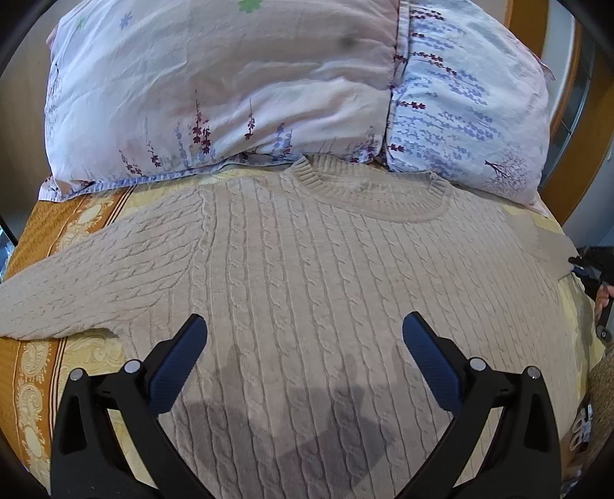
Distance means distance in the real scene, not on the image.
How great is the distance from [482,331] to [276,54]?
33.4cm

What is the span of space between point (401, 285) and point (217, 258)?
15.4 cm

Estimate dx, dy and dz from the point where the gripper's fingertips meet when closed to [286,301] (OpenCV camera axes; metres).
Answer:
(-0.013, 0.001, 0.038)

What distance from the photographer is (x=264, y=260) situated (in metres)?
0.188

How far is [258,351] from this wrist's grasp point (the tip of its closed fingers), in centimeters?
4.6

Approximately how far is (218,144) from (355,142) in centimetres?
15.9

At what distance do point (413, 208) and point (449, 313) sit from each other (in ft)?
0.431

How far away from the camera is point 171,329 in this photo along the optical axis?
138mm

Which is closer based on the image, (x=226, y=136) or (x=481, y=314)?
(x=481, y=314)

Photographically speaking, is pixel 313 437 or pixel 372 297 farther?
pixel 372 297

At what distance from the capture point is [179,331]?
3.43 inches

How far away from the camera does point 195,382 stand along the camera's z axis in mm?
122

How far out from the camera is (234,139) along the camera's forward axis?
229 mm

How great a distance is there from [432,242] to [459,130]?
17.3 cm

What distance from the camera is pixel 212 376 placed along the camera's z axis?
0.415 feet

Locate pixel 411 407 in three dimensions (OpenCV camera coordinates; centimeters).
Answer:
(7.3, 10.7, 12.4)

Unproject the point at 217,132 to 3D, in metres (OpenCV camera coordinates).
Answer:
(-0.095, -0.128, 0.219)

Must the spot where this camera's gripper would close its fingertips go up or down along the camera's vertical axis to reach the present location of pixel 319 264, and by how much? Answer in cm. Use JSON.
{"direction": "up", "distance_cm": 2.4}

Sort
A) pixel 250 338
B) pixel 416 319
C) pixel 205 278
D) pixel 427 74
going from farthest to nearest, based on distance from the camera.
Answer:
pixel 427 74, pixel 205 278, pixel 250 338, pixel 416 319

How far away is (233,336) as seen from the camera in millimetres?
146

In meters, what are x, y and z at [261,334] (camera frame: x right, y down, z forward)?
(-0.029, 0.056, 0.151)

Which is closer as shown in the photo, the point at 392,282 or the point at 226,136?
the point at 392,282

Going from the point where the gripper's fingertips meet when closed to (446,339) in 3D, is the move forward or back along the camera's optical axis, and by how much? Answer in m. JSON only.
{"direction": "back", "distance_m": 0.052}

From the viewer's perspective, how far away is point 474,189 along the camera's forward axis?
305 mm

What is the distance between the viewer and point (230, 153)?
0.248 metres

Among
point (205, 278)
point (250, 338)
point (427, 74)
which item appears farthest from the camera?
point (427, 74)

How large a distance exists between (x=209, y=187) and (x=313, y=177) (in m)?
0.116
